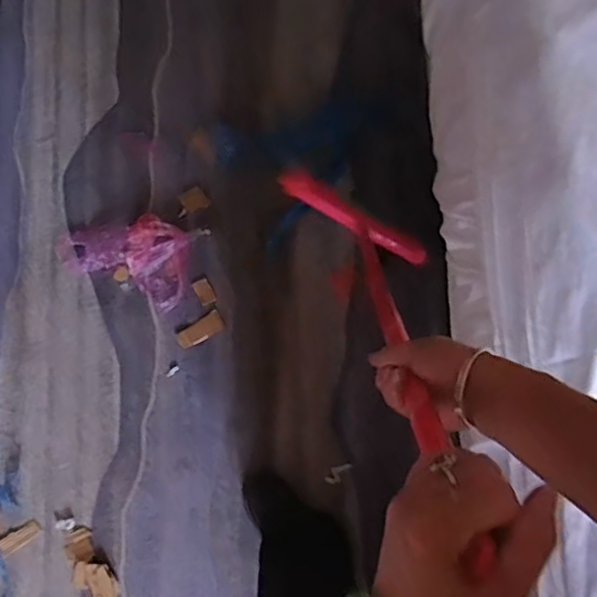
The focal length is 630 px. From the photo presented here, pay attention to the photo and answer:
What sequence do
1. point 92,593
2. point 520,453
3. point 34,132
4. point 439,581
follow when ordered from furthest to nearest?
point 34,132 → point 92,593 → point 520,453 → point 439,581

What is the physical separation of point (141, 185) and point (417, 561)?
46.04 inches

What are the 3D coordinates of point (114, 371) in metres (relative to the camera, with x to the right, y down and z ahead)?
(-0.376, 0.149, 1.241)

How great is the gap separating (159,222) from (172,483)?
0.526m

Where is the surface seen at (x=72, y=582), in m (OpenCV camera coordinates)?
(-0.431, 0.539, 1.131)

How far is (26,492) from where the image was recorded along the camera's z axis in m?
1.163

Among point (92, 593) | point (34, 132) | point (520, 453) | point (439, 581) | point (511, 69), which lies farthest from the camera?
point (34, 132)

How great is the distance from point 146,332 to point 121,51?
2.124 feet

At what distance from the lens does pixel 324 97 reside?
4.493 ft

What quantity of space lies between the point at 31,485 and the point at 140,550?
24.7 centimetres

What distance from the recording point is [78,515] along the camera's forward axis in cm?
116.9

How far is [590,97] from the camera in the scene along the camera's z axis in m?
0.825

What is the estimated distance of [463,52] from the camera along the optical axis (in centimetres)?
102.1

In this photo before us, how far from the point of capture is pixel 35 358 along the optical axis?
48.39 inches

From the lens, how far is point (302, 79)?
1.384 m

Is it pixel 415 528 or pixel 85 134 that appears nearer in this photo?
pixel 415 528

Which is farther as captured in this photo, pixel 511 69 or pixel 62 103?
pixel 62 103

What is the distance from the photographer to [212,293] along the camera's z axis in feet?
4.245

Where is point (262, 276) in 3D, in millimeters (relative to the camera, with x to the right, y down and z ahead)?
(-80, -43, 1305)

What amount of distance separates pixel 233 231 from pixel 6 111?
56.5 centimetres

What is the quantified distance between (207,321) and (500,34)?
0.723m

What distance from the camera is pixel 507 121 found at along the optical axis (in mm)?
913

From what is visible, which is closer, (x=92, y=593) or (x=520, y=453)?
(x=520, y=453)
